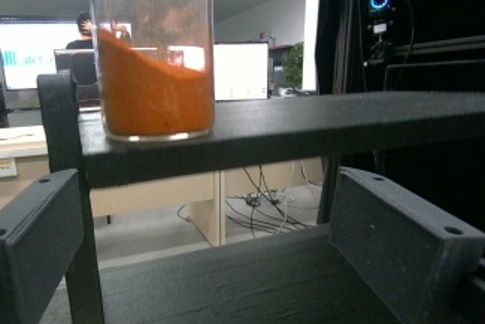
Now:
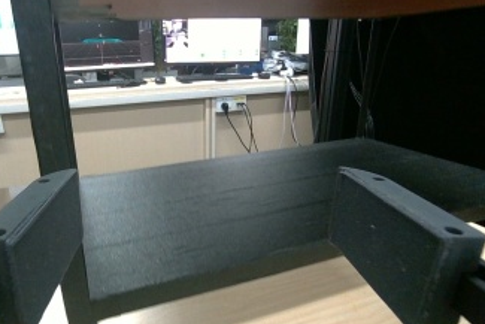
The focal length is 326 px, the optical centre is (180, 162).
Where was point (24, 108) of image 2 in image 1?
[37, 150]
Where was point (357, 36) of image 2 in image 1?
[363, 78]
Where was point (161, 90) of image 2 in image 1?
hidden
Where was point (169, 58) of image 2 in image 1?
hidden
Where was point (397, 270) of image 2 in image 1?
on the gripper
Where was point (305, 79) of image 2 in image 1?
hidden
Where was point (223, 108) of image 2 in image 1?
hidden
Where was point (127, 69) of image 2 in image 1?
hidden
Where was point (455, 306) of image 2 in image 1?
on the gripper
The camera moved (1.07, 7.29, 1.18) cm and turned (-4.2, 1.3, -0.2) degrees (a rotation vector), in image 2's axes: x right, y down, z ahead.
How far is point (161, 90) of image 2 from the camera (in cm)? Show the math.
In image 1: hidden, so can't triangulate
Depth by eye ≈ 144.6 cm
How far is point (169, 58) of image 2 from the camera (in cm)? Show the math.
In image 1: hidden, so can't triangulate
Depth by eye ≈ 193.8 cm
